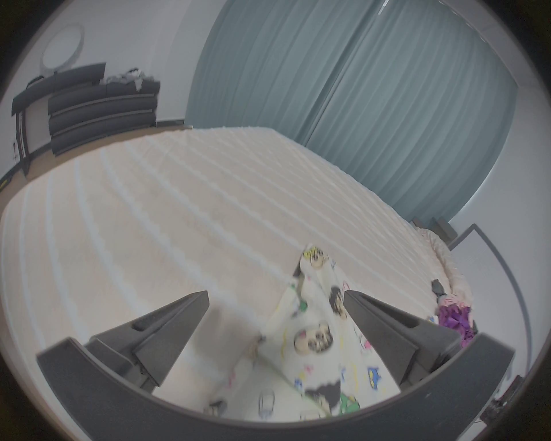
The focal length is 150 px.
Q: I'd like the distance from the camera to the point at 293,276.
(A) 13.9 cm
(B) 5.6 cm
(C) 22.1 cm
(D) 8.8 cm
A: C
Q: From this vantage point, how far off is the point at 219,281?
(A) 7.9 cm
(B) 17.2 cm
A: B
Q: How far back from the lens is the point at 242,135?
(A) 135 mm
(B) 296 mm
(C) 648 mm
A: C
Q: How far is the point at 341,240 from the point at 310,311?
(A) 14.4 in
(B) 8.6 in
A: B
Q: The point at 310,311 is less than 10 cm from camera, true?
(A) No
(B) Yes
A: A
